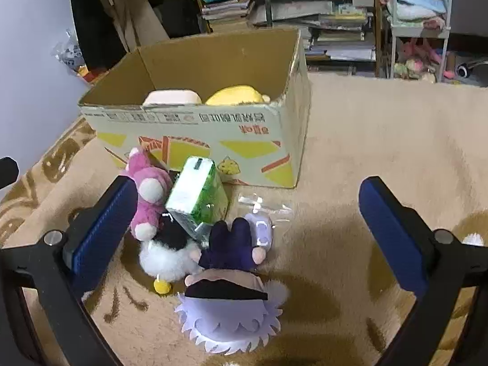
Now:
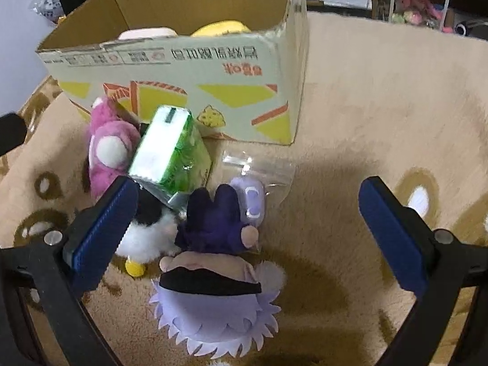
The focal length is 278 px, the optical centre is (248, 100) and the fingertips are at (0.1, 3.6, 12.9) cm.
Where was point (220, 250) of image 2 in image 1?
[236, 267]
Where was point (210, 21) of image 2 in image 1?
[226, 85]
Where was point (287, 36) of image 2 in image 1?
[287, 104]
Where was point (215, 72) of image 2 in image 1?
[232, 132]
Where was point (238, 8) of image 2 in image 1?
[249, 75]
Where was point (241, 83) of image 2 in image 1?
[253, 140]
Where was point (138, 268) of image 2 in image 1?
[165, 286]
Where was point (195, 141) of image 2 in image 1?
[217, 184]
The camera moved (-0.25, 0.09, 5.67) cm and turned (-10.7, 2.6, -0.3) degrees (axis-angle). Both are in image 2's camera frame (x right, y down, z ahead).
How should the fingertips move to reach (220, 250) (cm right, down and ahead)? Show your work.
Match in image 1: (236, 267)
Lens distortion: too large to triangulate
Depth ≈ 15.0 cm
Right of the camera ≈ -1.7 cm
Down from the camera ≈ 9.1 cm
From the fingertips = (right, down, depth) - fingertips = (-1.7, 9.1, 15.0) - (0.1, 3.6, 12.9) = (-1.8, 5.5, 2.1) cm
Is that point where the fingertips would close? no
